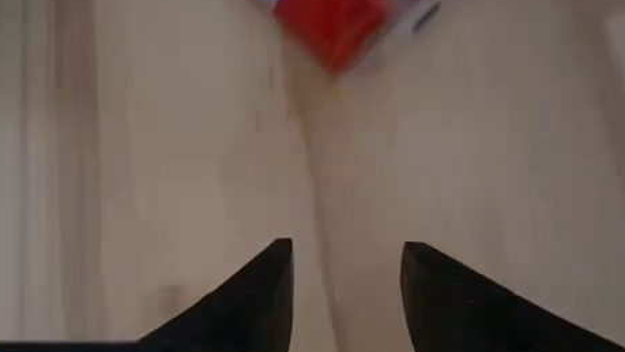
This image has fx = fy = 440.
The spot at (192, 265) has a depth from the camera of 0.207 meters.
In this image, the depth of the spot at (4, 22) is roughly 0.271 meters.
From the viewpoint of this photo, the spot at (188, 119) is 0.225 meters away.
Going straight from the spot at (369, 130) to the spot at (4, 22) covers 0.238 meters.
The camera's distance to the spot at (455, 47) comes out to 0.200 meters.
